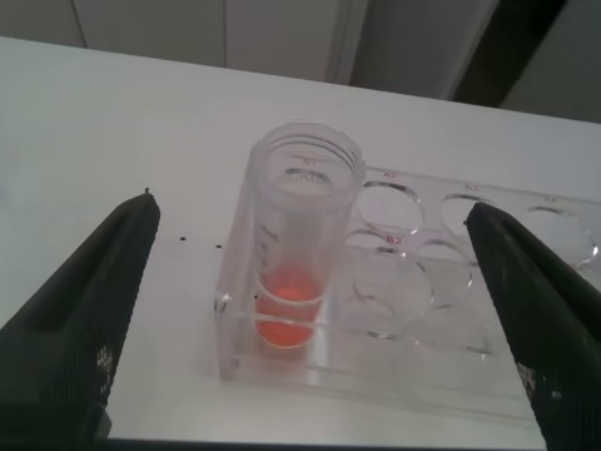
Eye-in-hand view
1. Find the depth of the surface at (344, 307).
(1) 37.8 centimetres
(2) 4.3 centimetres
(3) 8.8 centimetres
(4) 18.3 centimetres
(4) 18.3 centimetres
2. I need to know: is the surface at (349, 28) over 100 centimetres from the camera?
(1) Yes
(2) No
(2) No
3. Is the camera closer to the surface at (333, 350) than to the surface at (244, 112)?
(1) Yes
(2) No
(1) Yes
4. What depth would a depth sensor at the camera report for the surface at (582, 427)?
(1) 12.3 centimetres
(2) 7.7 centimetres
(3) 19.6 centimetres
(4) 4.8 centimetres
(2) 7.7 centimetres
